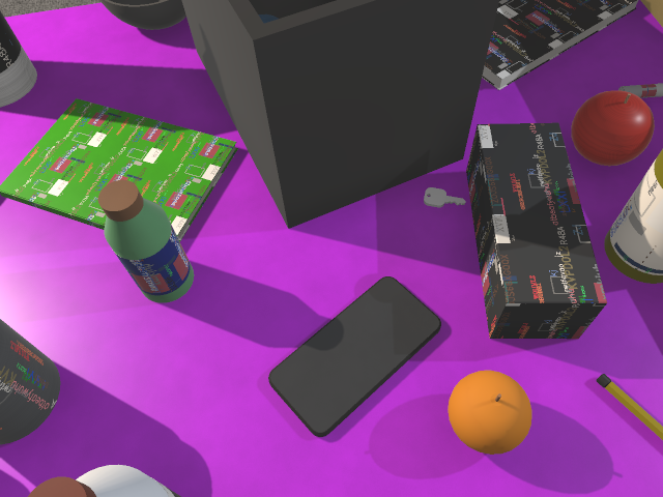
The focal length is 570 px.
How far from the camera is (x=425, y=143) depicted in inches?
21.52

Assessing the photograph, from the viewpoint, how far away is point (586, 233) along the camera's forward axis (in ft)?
1.511

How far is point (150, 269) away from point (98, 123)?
25.1 cm

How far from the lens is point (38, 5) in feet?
7.255

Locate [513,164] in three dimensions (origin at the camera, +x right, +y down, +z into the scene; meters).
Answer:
(0.161, -0.075, 0.503)

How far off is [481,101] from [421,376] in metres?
0.334

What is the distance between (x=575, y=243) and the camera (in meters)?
0.456

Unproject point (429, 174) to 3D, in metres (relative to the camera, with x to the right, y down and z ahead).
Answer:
(0.102, -0.077, 0.588)

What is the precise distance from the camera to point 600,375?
467 mm

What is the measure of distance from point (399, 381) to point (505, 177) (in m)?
0.199

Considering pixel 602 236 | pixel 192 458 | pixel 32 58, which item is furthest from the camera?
pixel 32 58

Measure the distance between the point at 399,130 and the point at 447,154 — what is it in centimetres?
8.6

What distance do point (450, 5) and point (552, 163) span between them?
169 millimetres

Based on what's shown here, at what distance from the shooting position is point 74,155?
609 mm

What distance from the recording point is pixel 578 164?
1.927ft

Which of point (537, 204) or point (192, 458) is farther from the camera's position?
point (537, 204)

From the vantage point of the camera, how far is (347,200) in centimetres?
56.5

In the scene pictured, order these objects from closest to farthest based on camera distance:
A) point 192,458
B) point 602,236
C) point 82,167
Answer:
point 192,458 < point 602,236 < point 82,167

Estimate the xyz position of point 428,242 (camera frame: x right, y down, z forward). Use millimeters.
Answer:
(93, -5, 543)

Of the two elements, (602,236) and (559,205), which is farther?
(602,236)

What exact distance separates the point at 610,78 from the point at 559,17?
0.103 meters

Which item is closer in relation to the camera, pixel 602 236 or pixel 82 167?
pixel 602 236

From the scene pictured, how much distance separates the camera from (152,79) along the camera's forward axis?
2.252 ft
